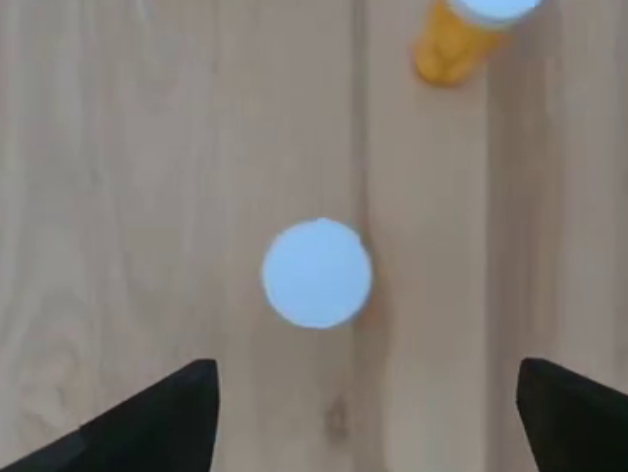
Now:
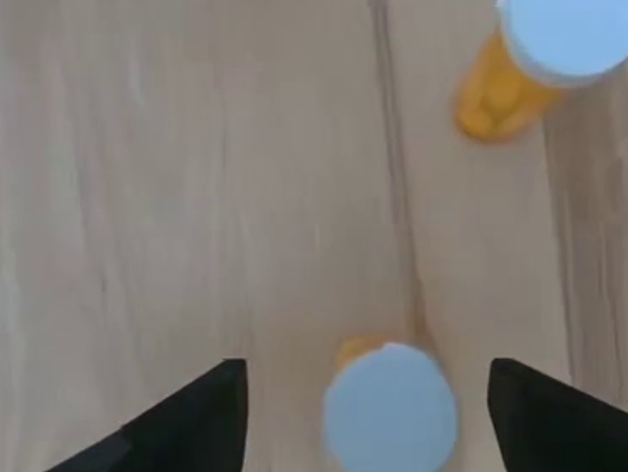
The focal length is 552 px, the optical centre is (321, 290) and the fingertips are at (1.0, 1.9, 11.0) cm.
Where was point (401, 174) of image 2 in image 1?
[361, 106]
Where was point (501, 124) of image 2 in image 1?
[449, 70]
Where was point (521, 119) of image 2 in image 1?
[467, 67]
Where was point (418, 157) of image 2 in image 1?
[377, 93]
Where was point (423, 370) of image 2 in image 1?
[348, 240]
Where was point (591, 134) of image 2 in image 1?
[527, 87]
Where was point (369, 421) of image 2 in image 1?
[301, 275]
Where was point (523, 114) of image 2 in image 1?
[468, 62]
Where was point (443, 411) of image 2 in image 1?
[361, 272]
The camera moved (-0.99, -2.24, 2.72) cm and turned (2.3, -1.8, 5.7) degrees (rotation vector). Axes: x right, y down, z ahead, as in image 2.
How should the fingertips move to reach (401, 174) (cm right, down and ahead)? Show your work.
Same point in image 1: (361, 106)
Lens distortion: small
Corrected for the turn = (361, 106) rotated by (-2.3, 1.8, -5.7) degrees = (361, 126)
Parallax in y = 126 - 174 = -48 px
Pixels from centre = 126 - 290 = -164 px
Depth = (focal length * move down - pixels from centre * move ahead) / parallax = (552 * (-2.24) - (-164) * 2.72) / (-48) = (-1236.48 - (-446.08)) / (-48) = -790.4 / (-48) = 16.5 cm
Right of the camera = (x - centre x) * depth / focal length = (401 - 321) * 16.5 / 552 = 2.4 cm
Down from the camera = (y - centre y) * depth / focal length = (174 - 290) * 16.5 / 552 = -3.5 cm
From the fingertips = (right, down, depth) - fingertips = (2.4, -3.5, 16.5) - (1.0, 1.9, 11.0) = (1.4, -5.4, 5.5) cm
Between the fingers? no
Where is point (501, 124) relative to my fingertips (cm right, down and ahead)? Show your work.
Same point in image 1: (449, 70)
Lens distortion: small
Corrected for the turn = (449, 70) rotated by (-2.3, 1.8, -5.7) degrees = (444, 81)
Parallax in x = 444 - 501 = -57 px
Pixels from centre = 444 - 321 = 123 px
Depth = (focal length * move right - pixels from centre * move ahead) / parallax = (552 * (-0.99) - 123 * 2.72) / (-57) = (-546.48 - 334.56) / (-57) = -881.04 / (-57) = 15.5 cm
Right of the camera = (x - centre x) * depth / focal length = (501 - 321) * 15.5 / 552 = 5.1 cm
Down from the camera = (y - centre y) * depth / focal length = (124 - 290) * 15.5 / 552 = -4.7 cm
From the fingertips = (right, down, depth) - fingertips = (5.1, -4.7, 15.5) - (1.0, 1.9, 11.0) = (4.1, -6.6, 4.5) cm
Between the fingers? no
